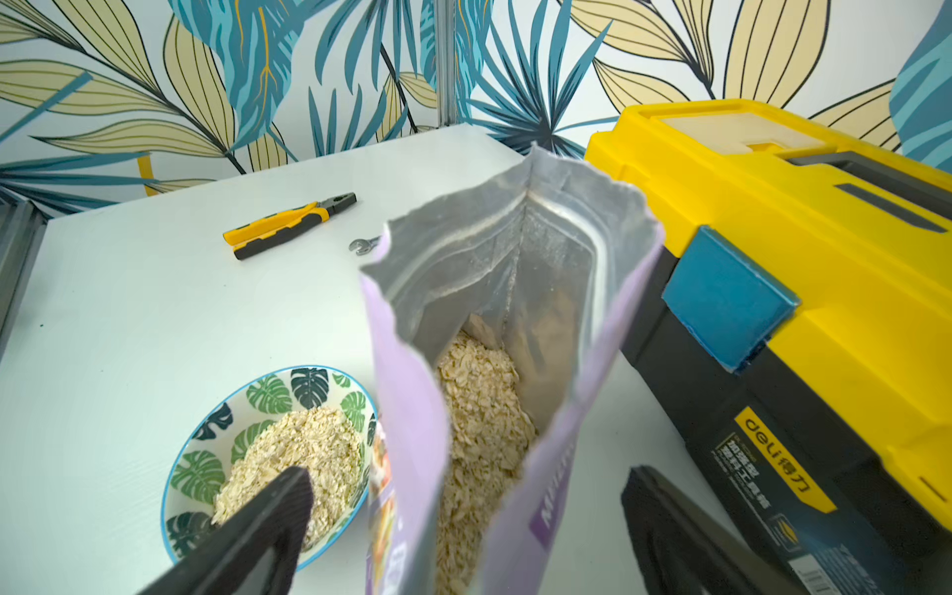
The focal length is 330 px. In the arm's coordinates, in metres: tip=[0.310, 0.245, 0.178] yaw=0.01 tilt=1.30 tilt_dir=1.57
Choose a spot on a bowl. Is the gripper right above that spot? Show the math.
Bowl: pixel (305, 387)
Where the gripper would land: (454, 593)
Error right in the image: about -0.118 m
Error up in the image: about 0.105 m
Image right, in the arm's axes = (cos(yaw), sin(yaw)) = (cos(0.01), sin(0.01)) = (1.000, 0.010)
Image up, in the arm's axes = (-sin(yaw), cos(yaw)) = (-0.010, 1.000)
Move = error right * image right + error up * image up = -0.118 * (1.000, 0.010) + 0.105 * (-0.010, 1.000) = (-0.119, 0.104) m
Target = tip + move = (0.310, 0.245) + (-0.119, 0.104) = (0.191, 0.349) m
Length of the move = sqrt((-0.119)^2 + 0.104^2) = 0.158 m
Lined up (within 0.02 m)? 0.158 >= 0.02, so no
